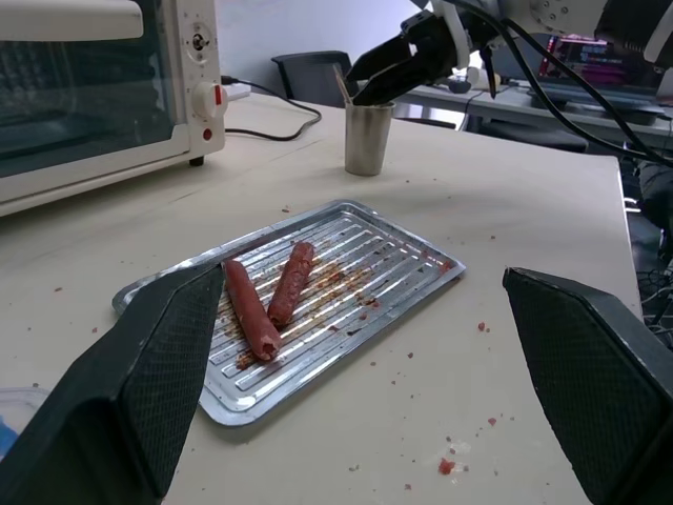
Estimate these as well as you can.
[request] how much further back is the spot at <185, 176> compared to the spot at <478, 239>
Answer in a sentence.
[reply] The spot at <185, 176> is farther by 8.2cm.
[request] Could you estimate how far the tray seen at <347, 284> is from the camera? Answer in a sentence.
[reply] I'd estimate 30.1cm.
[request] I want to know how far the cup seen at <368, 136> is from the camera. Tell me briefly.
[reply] 48.5cm, roughly.
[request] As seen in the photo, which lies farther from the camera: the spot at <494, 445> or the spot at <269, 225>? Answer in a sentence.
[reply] The spot at <269, 225> is the more distant one.
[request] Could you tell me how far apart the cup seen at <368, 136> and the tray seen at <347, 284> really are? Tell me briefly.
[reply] 24.8cm
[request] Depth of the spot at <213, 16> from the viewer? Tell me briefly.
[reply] Approximately 41.7cm.
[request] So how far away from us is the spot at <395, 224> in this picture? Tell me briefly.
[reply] About 38.4cm.
